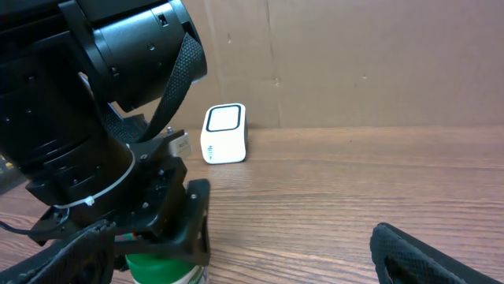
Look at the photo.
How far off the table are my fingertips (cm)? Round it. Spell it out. Nineteen centimetres
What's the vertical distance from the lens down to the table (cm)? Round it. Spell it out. Twenty-six centimetres
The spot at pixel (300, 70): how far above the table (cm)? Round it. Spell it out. Fourteen centimetres
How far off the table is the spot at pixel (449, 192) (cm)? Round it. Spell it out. Zero centimetres
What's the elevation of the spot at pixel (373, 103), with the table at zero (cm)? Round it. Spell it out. Five centimetres
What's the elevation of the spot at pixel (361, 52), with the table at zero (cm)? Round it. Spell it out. Sixteen centimetres
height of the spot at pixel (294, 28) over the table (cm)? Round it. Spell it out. Twenty-three centimetres
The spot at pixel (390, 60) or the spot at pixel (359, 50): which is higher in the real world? The spot at pixel (359, 50)
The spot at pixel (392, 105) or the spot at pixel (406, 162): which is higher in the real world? The spot at pixel (392, 105)
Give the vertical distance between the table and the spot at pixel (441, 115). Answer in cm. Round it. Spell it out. Two centimetres
